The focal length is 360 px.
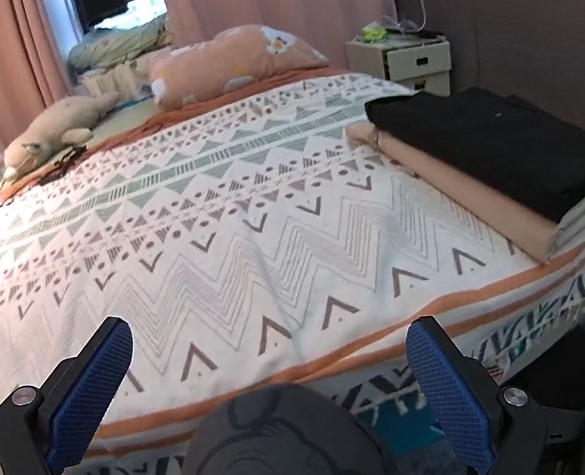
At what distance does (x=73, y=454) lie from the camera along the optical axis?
2.49 inches

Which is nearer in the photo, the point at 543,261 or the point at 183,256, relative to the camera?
the point at 543,261

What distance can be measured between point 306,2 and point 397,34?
500 millimetres

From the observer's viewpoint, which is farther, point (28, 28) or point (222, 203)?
point (28, 28)

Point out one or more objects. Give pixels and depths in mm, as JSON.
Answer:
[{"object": "black garment", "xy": [496, 147], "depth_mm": 373}, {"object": "nightstand", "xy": [402, 57], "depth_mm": 1468}]

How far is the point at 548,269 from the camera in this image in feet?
1.116

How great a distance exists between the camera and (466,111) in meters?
0.484

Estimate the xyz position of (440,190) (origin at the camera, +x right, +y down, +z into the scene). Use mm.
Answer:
(205, -63, 464)

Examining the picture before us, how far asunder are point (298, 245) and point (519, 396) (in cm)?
36.6

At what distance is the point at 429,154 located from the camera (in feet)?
1.536

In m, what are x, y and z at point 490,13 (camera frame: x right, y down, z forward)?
(0.907, -0.975, 1.184)

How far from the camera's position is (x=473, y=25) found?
1324 mm

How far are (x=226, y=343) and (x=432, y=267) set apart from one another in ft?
0.742

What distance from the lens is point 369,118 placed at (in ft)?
1.815

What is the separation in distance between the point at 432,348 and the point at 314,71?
1.251 meters

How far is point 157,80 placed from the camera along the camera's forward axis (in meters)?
1.145

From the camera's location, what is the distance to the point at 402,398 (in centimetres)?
32.3
